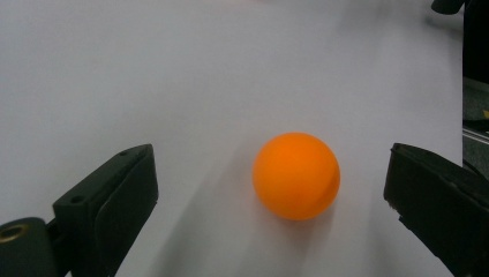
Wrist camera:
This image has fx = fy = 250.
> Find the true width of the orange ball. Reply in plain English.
Something like 38 millimeters.
